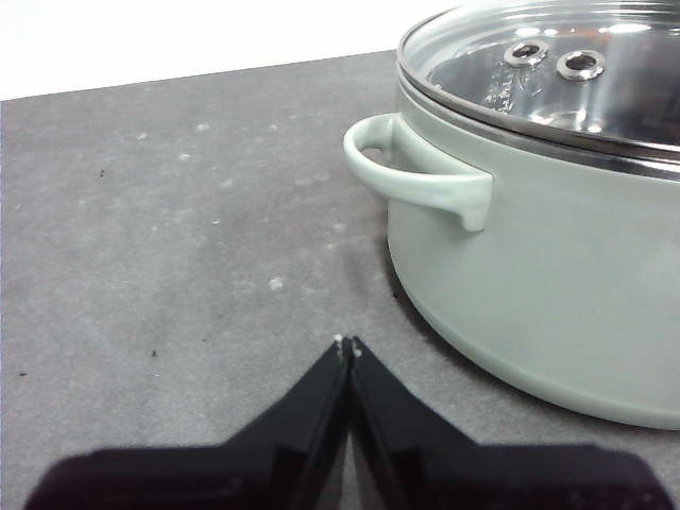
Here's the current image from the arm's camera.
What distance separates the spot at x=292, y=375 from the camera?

26 cm

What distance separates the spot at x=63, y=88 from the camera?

67 cm

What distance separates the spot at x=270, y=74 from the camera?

67 cm

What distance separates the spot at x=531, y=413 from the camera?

23 cm

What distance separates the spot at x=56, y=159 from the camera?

49 cm

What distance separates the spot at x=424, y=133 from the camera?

20 cm

